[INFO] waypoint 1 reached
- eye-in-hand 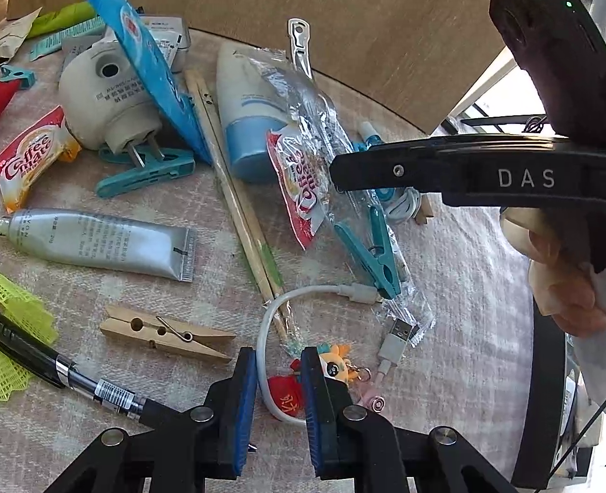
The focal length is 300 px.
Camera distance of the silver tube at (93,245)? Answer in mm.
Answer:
109
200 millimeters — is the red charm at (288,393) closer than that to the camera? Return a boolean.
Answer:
True
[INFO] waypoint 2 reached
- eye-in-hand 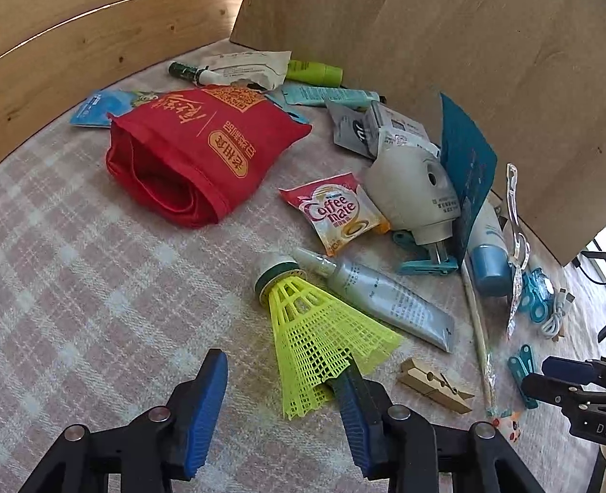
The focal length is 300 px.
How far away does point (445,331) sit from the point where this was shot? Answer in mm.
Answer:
171
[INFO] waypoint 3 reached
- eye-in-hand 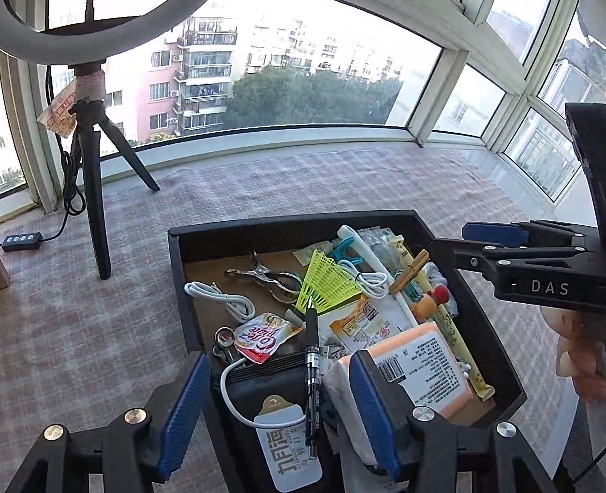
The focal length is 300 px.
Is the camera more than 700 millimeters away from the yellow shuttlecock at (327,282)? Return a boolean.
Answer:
False
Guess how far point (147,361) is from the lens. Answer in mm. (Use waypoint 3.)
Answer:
231
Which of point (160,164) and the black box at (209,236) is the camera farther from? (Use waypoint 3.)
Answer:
point (160,164)
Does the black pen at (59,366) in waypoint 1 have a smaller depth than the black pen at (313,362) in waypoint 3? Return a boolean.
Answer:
True
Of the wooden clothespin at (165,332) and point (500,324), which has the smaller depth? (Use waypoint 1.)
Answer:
wooden clothespin at (165,332)
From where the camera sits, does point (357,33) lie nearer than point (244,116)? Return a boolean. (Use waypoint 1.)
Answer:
False
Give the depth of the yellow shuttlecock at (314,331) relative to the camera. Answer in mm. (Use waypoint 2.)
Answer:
112
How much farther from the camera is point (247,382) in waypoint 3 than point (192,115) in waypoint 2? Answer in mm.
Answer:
54
